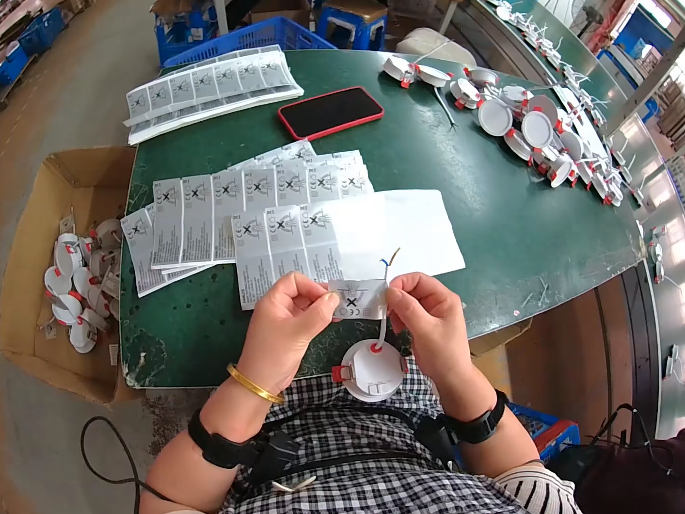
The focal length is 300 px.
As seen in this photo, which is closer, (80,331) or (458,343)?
(458,343)

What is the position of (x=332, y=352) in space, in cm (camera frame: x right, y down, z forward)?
(-1.0, 11.0, 33.0)

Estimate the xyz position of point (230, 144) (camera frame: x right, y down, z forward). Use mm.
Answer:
(-167, -168, 401)

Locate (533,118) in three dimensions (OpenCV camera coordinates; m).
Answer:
(0.379, -0.261, 0.446)

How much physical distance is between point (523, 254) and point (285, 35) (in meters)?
1.45

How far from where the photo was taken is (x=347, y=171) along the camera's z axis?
0.40 m

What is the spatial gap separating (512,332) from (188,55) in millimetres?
1757

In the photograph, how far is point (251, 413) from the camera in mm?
237

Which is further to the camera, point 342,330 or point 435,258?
point 435,258

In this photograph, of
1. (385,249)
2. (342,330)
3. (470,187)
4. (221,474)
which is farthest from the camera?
(470,187)

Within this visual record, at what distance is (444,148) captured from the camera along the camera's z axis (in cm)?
46.1

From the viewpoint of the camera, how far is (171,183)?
0.34m

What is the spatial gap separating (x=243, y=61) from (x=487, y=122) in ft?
1.55

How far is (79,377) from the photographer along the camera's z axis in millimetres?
380

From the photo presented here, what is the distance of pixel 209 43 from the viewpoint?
1027mm

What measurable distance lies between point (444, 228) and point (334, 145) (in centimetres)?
20.3

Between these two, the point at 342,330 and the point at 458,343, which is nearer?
the point at 458,343

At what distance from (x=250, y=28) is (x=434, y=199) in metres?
1.37

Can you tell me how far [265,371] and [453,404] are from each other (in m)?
0.20

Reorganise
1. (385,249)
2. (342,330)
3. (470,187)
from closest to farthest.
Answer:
(342,330) < (385,249) < (470,187)

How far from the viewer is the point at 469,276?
15.33 inches

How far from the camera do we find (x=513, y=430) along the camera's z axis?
10.38 inches

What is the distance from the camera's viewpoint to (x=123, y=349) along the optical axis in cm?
27.9
